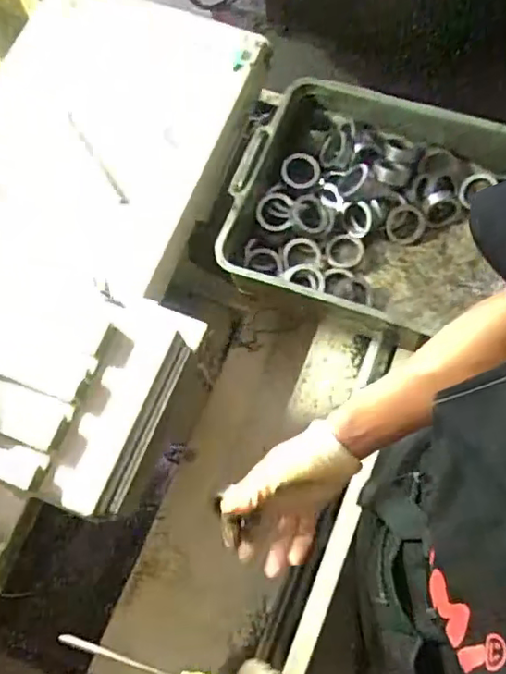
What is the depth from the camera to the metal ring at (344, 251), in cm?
79.8
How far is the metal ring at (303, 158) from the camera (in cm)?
80.2
